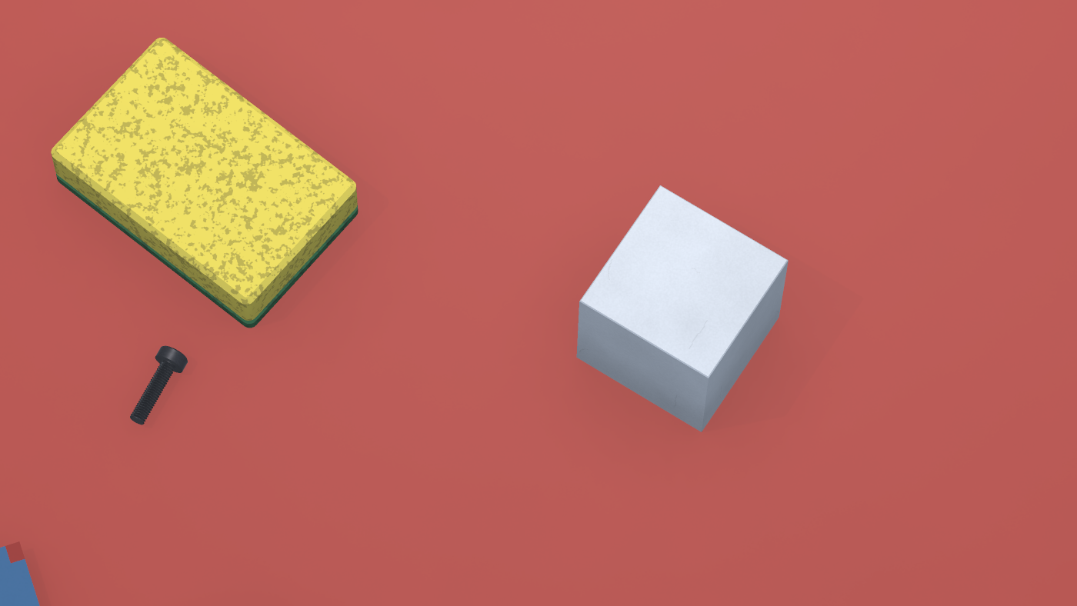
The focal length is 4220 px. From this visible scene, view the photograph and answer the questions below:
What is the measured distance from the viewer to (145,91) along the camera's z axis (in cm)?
156.9

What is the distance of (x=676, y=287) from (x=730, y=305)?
2.0 cm

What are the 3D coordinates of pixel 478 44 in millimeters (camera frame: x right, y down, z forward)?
(-23, -99, 1606)

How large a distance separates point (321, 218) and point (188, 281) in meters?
0.057

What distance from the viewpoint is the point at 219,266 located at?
5.059 ft

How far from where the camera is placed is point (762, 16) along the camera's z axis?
1.612 m

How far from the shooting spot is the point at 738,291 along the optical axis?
4.950 ft

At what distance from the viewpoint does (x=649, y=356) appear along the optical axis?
151.2 centimetres

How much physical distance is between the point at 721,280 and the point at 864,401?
0.081 metres

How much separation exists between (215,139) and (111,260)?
0.060 meters

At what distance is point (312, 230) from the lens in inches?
60.97

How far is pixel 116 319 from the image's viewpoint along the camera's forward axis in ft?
5.121

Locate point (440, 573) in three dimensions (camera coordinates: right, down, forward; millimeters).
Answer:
(-35, 98, 1524)

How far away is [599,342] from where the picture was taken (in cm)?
153.0
